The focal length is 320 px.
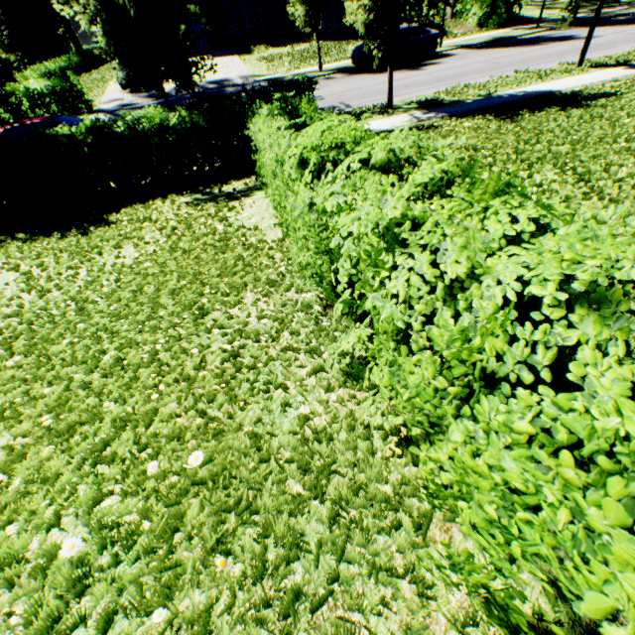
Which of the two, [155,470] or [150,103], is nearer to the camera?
[155,470]

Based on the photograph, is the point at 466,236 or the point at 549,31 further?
the point at 549,31

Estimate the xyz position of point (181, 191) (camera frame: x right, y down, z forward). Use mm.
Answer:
(-3555, -3271, 8273)

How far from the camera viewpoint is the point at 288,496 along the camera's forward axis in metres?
1.76

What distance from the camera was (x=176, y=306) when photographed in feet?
12.5

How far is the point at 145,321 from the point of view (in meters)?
3.77

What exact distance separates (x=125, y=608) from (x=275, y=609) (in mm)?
673

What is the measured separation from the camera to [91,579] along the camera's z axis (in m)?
1.53

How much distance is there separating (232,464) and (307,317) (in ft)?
5.47

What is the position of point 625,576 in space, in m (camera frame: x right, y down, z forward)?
(0.60, 0.50, 0.61)

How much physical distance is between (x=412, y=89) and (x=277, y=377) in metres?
16.0

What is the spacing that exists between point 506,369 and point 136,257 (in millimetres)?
5664

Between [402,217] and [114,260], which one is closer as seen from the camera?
[402,217]

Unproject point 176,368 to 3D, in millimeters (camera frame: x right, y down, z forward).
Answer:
(-1317, 476, 2957)

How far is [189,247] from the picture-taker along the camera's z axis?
17.3 ft

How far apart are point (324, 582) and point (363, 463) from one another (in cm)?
65

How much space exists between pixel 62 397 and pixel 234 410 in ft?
5.80

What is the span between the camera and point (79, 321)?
12.7 feet

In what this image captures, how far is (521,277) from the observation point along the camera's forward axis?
1450mm

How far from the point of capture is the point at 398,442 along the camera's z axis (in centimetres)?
209

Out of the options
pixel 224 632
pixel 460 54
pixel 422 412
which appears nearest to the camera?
pixel 224 632

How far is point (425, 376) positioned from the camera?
141cm

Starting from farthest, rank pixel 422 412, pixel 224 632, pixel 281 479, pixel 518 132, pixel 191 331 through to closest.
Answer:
pixel 518 132 > pixel 191 331 > pixel 281 479 > pixel 422 412 > pixel 224 632
